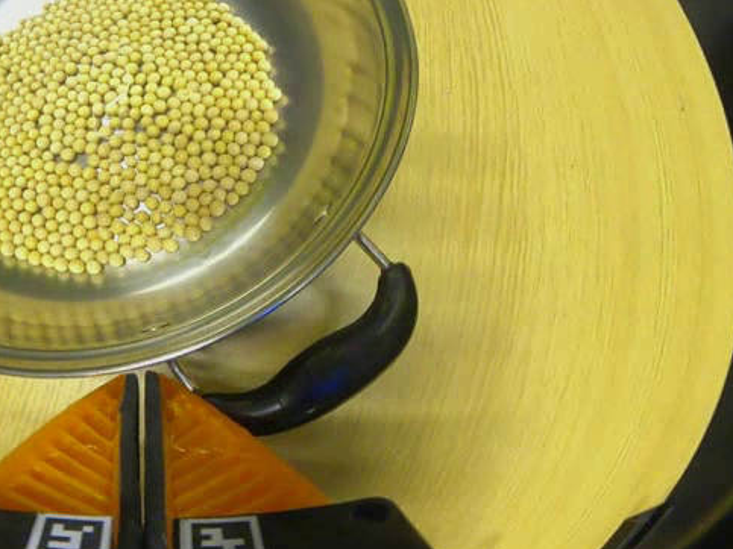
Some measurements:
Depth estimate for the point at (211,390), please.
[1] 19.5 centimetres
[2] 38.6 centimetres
[1]
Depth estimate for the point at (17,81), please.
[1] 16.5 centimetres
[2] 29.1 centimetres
[1]
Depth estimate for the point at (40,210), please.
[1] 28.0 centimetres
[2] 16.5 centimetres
[2]
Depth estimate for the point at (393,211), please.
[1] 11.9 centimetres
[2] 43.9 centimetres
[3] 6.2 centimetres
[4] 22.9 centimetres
[4]
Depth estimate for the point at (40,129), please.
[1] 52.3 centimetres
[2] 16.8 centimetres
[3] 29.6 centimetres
[2]
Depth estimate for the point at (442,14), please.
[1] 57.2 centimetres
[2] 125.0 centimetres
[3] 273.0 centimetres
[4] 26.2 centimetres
[4]
